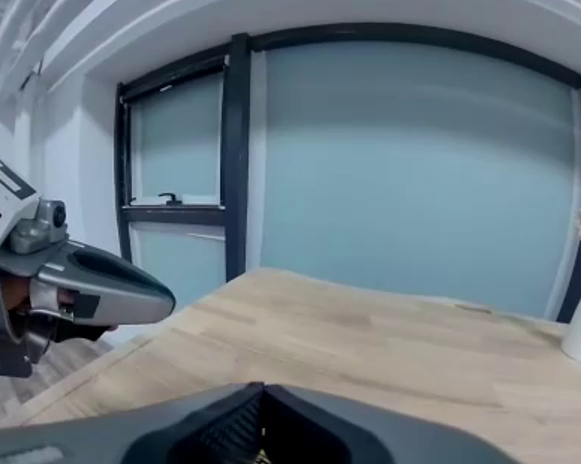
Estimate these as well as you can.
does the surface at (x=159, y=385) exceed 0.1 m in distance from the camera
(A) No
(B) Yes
B
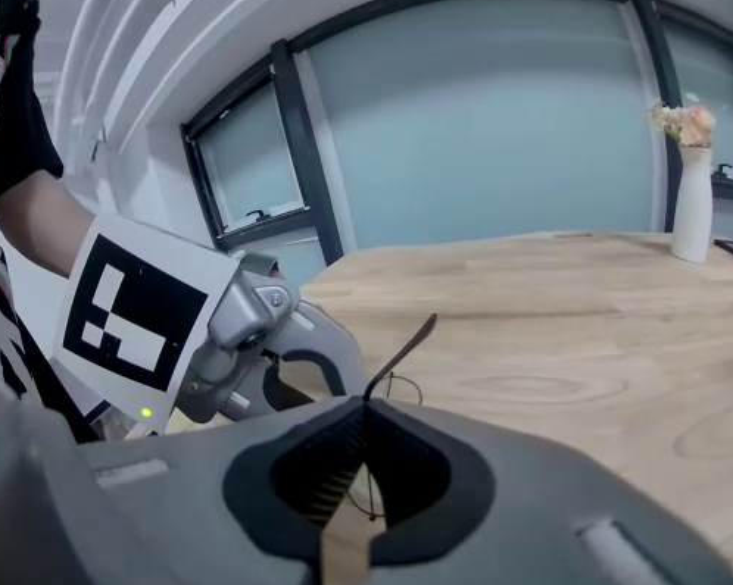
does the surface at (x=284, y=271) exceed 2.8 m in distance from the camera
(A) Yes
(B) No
B
